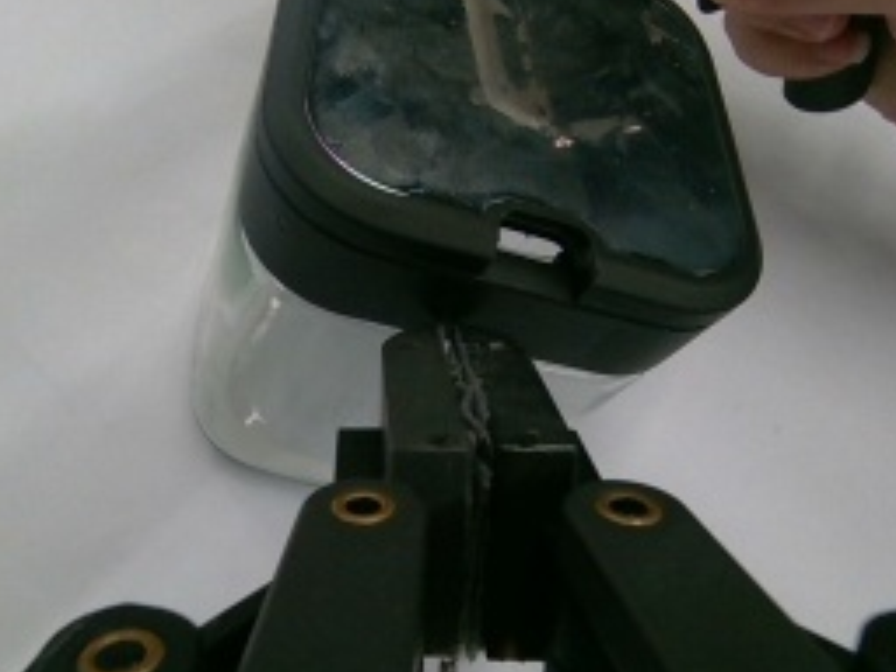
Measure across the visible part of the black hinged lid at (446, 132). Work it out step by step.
Actual size ≈ 7.7 cm
Edges: (263, 91), (744, 199)
Size in the image = √((744 − 263)² + (199 − 91)²) = 493 px
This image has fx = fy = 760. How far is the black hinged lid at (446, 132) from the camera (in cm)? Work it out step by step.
Depth = focal length × actual size ÷ size in the image = 760 × 7.7 ÷ 493 = 11.9 cm
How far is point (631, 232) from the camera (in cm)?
10.9
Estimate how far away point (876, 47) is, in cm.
21.3
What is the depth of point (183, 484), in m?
0.16
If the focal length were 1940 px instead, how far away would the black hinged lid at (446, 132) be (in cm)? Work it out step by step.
Depth = focal length × actual size ÷ size in the image = 1940 × 7.7 ÷ 493 = 30.3 cm
